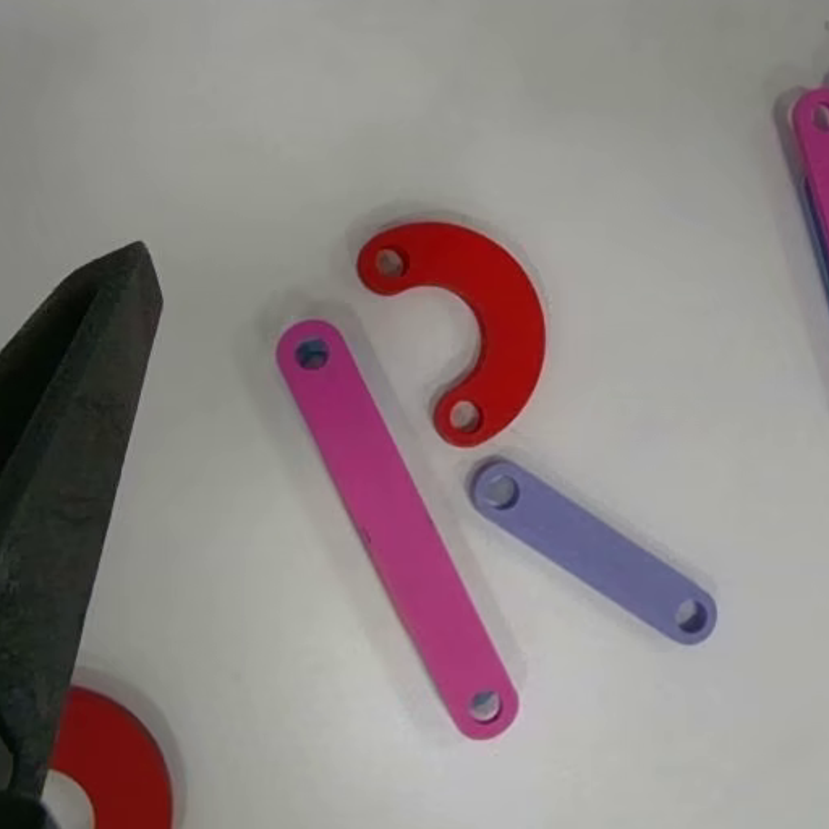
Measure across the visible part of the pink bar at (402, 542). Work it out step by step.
Physical size ≈ 13.1 cm
Endpoints: (296, 324), (497, 736)
Size in the image = √((497 − 296)² + (736 − 324)²) = 458 px
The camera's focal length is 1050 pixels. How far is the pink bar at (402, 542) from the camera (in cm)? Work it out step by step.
Distance = focal length × physical size / size in the image = 1050 × 13.1 / 458 = 30.0 cm
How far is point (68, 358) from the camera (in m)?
0.10
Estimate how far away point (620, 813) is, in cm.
31.6
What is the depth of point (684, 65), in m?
0.34
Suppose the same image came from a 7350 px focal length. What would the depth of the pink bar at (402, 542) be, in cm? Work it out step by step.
Distance = focal length × physical size / size in the image = 7350 × 13.1 / 458 = 210.2 cm
